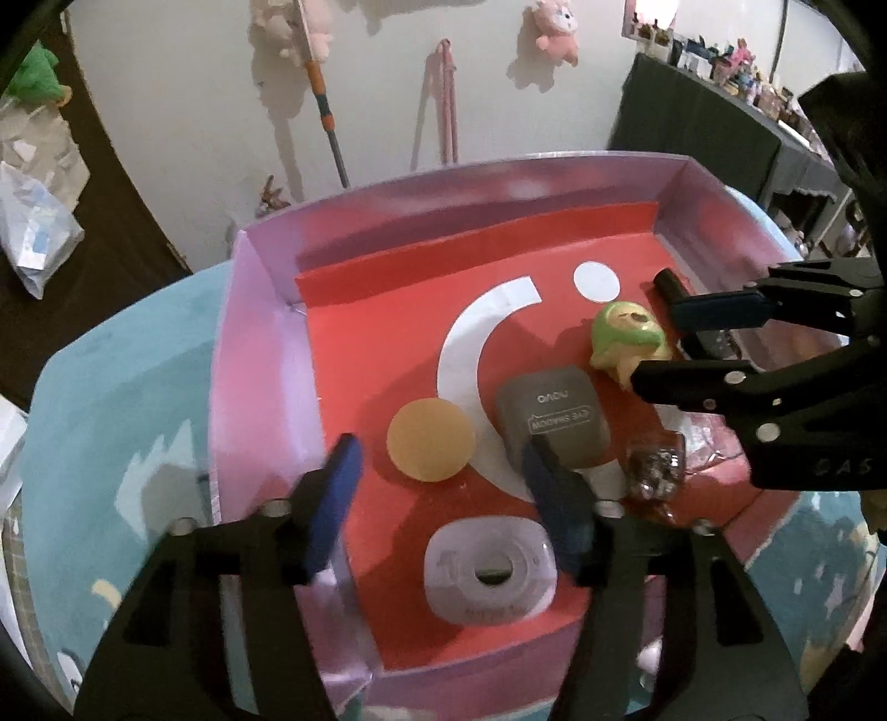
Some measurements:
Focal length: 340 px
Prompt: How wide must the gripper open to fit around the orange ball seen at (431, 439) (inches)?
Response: 1.5 in

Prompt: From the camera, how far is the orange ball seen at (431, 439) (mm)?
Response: 144 mm

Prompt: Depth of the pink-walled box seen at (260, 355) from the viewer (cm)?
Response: 14.3 cm

